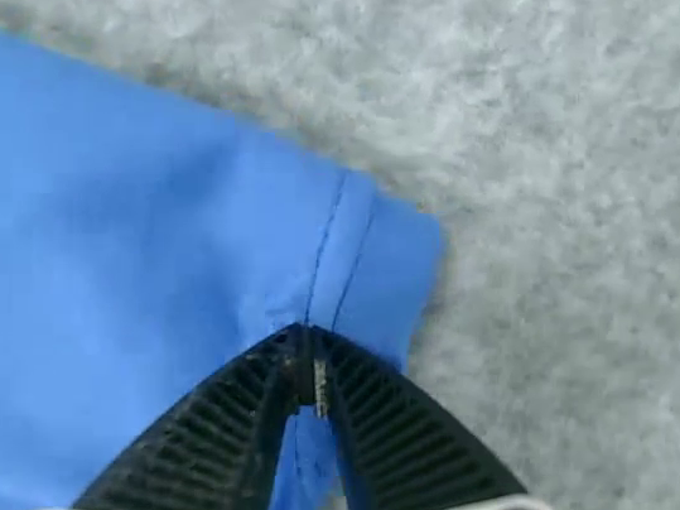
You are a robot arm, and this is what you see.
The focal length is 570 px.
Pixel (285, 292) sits 12.0 cm from the camera.
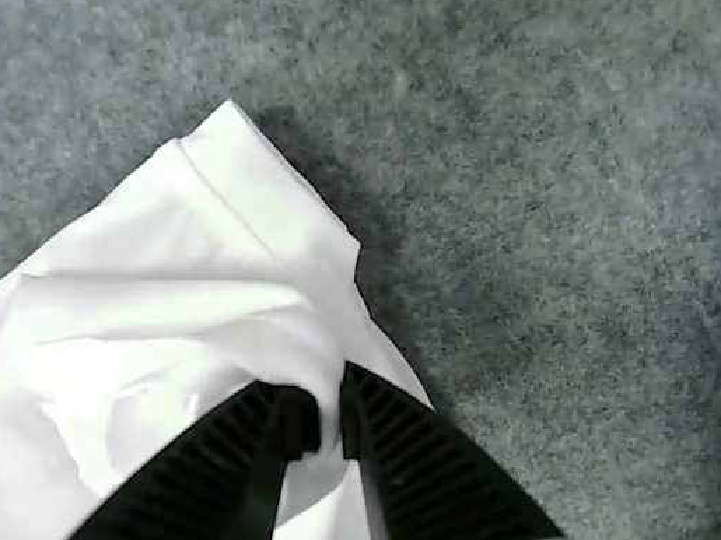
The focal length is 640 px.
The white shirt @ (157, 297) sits 15.3 cm from the camera.
